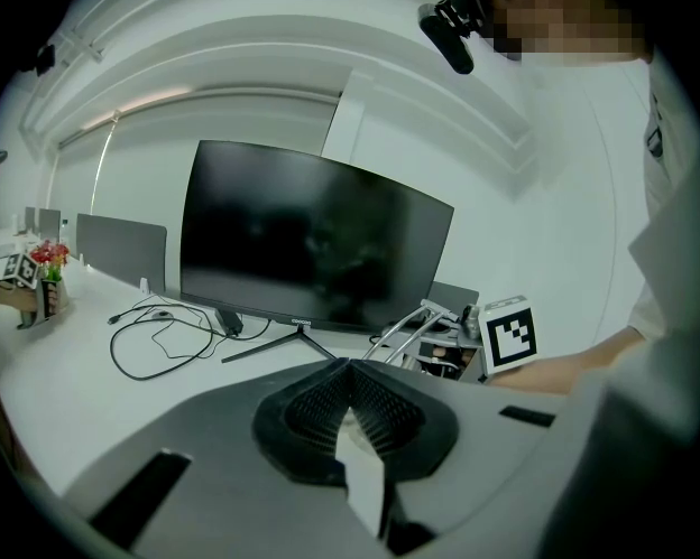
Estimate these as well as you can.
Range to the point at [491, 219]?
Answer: 64.8 centimetres
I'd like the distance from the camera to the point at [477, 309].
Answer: 19.4 centimetres
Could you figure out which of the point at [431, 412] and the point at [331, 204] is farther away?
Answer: The point at [331, 204]
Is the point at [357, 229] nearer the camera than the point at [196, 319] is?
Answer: Yep
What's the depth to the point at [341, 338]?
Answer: 52.3 centimetres
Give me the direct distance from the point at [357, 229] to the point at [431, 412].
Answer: 32.6 centimetres
